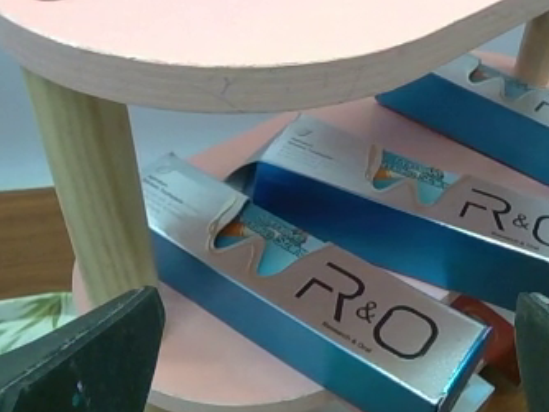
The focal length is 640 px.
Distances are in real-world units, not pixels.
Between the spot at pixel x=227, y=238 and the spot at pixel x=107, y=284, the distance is fifty-nine millimetres.
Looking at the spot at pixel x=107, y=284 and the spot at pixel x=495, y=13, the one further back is the spot at pixel x=107, y=284.
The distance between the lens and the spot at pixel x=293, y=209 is three hundred fifty-one millimetres.
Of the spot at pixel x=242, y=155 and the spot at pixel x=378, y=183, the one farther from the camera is the spot at pixel x=242, y=155.
